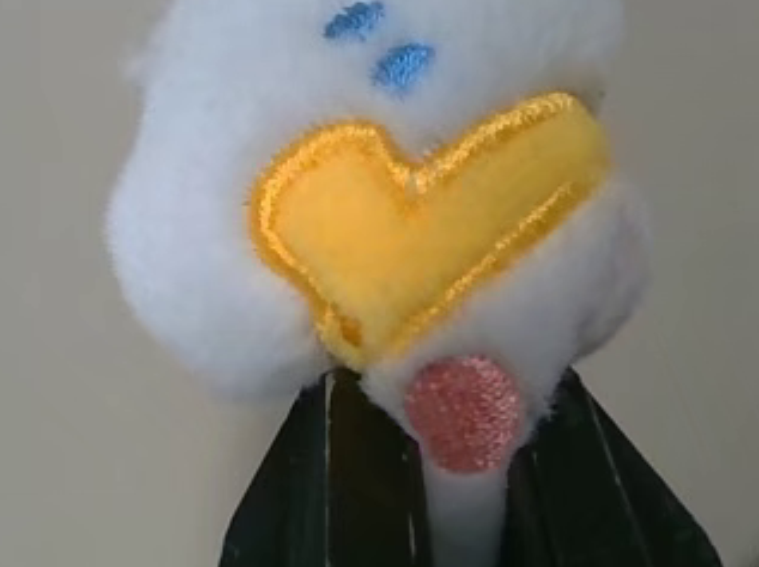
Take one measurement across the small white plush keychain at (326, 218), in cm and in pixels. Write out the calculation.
True size ≈ 4.2 cm
Edge pixels: (140, 134), (600, 344)
Apparent size = √((600 − 140)² + (344 − 134)²) = 506 px
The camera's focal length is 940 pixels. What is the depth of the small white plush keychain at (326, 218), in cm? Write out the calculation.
Depth = focal length × true size / apparent size = 940 × 4.2 / 506 = 7.8 cm
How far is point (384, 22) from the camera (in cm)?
7.6
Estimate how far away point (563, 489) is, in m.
0.07
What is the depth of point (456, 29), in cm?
7.5
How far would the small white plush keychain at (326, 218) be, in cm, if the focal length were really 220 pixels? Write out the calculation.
Depth = focal length × true size / apparent size = 220 × 4.2 / 506 = 1.8 cm
